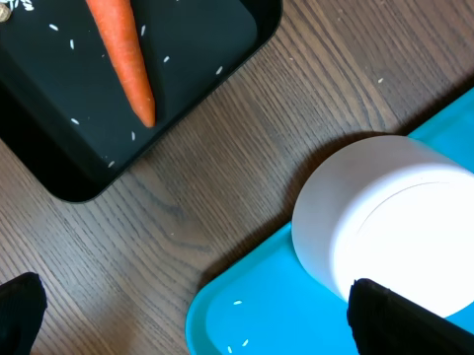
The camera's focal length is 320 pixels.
What left-right shift would put the TCP in line with the black tray at pixel [33, 83]?
=> Maybe 0.122 m left.
What is the separation between the fingertips and the teal tray at pixel [266, 310]?
=> That's about 0.173 m.
How far should you strafe to line up with the carrot at pixel [124, 60]?
=> My estimate is 0.047 m left.
Tell me the distance from the viewpoint to the black tray at pixel [33, 83].
=> Its depth is about 0.236 m.
Along the gripper's forward direction, how far do the fingertips have left to the carrot at pixel [124, 60]?
=> Approximately 0.151 m.
